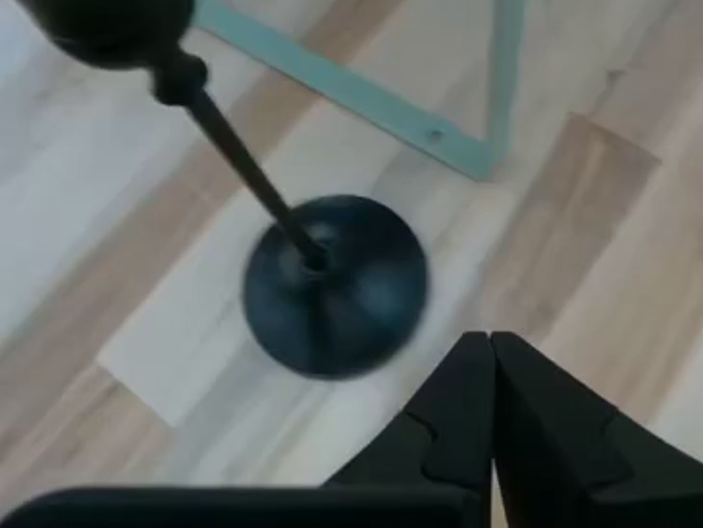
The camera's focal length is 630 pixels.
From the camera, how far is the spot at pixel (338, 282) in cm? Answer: 23.0cm
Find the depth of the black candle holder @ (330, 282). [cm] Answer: 23.0cm
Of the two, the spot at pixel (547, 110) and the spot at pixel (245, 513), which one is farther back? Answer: the spot at pixel (547, 110)
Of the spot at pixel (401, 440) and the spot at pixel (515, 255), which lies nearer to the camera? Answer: the spot at pixel (401, 440)
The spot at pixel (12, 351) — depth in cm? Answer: 25.8cm
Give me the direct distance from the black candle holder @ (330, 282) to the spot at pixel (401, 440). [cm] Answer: 16.3cm
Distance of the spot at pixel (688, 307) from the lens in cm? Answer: 21.3cm
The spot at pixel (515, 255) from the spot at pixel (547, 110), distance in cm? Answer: 6.6cm
